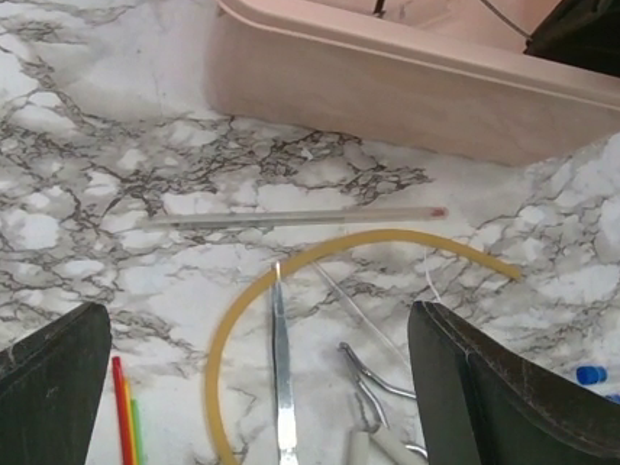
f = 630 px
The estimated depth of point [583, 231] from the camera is 47.1 centimetres.
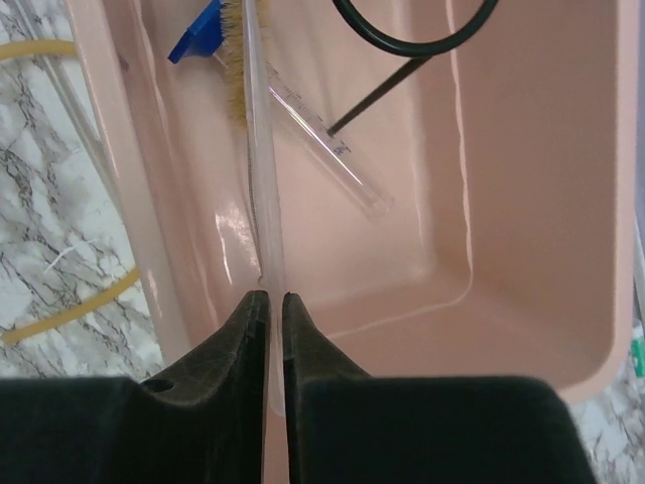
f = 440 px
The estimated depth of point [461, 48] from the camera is 26.7 centimetres.
